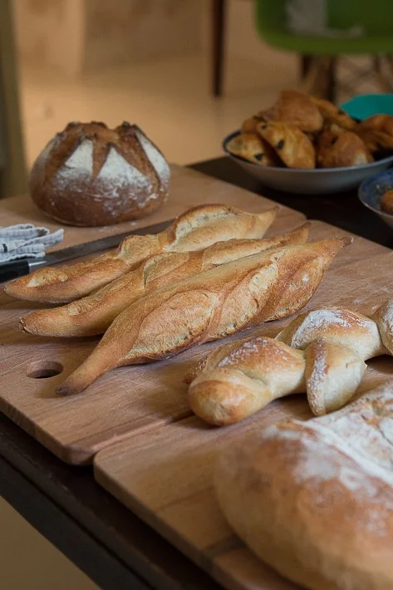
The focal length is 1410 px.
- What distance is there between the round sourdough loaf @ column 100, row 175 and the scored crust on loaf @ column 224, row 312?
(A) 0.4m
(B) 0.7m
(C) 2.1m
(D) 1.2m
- A
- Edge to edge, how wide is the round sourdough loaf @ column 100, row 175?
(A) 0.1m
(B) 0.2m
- B
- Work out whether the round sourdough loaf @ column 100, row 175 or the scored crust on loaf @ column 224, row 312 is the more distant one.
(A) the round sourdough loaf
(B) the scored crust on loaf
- A
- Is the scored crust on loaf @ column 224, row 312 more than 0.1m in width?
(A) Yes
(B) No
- B
